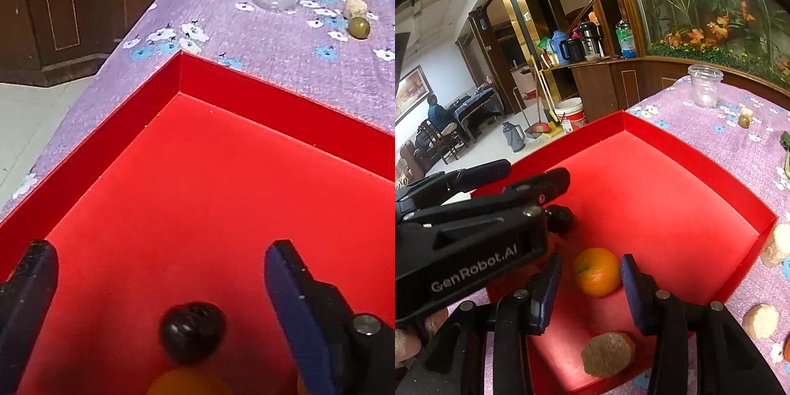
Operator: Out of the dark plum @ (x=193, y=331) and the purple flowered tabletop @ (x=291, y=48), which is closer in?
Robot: dark plum
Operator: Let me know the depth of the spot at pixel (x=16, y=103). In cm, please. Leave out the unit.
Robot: 142.6
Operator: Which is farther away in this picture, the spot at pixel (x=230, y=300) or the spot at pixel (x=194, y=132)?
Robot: spot at pixel (x=194, y=132)
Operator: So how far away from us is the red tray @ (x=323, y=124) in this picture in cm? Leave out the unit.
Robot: 23.6
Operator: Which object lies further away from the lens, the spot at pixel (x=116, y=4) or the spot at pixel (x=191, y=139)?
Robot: spot at pixel (x=116, y=4)
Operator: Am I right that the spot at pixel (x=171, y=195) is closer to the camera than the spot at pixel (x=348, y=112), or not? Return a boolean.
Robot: True
